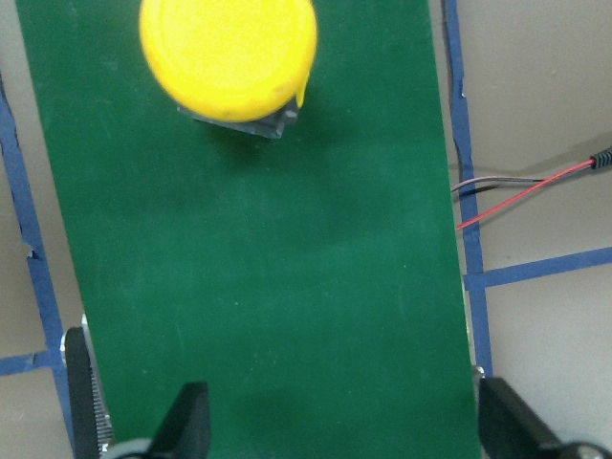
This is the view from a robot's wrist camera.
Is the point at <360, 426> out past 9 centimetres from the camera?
Yes.
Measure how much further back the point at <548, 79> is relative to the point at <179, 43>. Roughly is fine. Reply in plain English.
by 14 centimetres
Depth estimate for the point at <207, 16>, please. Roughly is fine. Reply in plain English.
Roughly 11 centimetres from the viewpoint.
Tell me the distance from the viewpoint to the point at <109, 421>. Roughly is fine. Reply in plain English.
Approximately 18 centimetres.
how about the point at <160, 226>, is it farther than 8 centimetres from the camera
Yes.
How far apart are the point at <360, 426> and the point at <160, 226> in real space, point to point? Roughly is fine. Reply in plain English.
About 12 centimetres, straight-line.
